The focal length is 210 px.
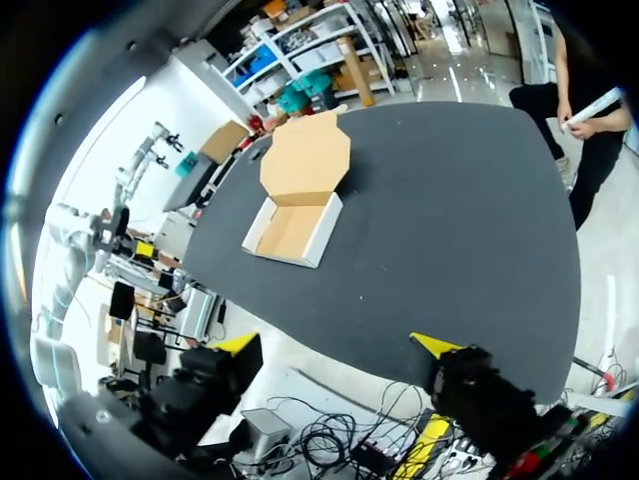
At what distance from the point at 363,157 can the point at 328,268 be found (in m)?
0.284

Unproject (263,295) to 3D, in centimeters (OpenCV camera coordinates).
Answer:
(-14.8, 8.1, 41.5)

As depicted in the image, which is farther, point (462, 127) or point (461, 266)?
point (462, 127)

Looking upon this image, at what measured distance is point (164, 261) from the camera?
2099 millimetres

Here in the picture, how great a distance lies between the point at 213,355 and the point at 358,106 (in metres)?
2.851

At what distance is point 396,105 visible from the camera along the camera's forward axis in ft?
1.682

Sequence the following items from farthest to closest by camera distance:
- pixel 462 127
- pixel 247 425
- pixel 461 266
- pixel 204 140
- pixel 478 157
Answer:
pixel 204 140 > pixel 247 425 > pixel 462 127 > pixel 478 157 > pixel 461 266

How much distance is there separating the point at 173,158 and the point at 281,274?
3.261 metres

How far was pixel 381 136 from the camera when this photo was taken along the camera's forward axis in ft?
1.525

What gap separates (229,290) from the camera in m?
0.481

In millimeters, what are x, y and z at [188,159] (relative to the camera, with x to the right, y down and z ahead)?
(-1650, -1099, 1753)

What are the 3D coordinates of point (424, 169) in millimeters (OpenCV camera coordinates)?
(180, -173, 363)

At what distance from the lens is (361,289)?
0.321 meters

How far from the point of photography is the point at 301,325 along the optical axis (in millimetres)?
344

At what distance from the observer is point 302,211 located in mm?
461

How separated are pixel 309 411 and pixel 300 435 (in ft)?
0.528

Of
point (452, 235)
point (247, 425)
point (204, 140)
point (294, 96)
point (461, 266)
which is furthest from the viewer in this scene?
point (204, 140)

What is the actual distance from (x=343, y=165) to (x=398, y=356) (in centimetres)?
32.8

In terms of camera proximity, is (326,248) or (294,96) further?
(294,96)

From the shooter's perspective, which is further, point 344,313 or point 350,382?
point 350,382

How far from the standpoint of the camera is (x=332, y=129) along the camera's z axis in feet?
1.189

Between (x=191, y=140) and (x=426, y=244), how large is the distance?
12.375 ft

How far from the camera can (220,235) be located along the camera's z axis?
62.7 centimetres
